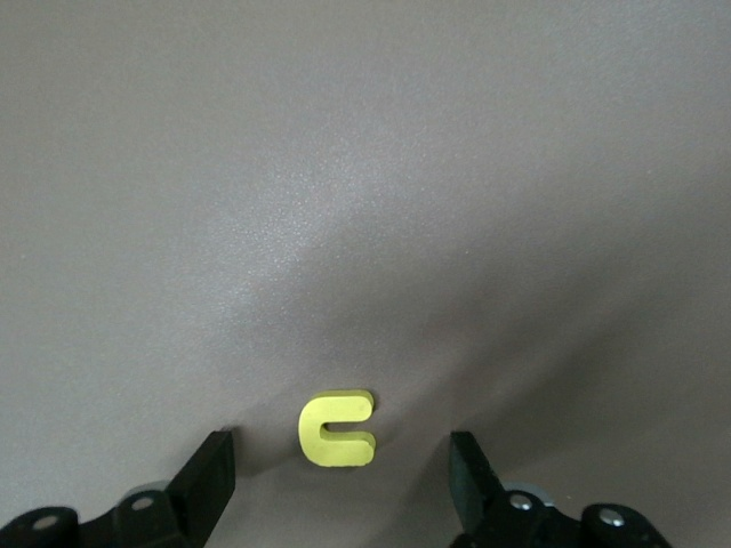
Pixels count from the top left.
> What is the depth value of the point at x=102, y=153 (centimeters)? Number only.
15.2
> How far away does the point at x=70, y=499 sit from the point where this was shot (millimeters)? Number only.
157
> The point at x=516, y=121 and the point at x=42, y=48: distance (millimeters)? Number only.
164
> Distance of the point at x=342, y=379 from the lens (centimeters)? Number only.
15.0
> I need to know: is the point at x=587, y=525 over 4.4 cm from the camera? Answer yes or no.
Yes.
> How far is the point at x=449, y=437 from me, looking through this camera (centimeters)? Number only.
14.8
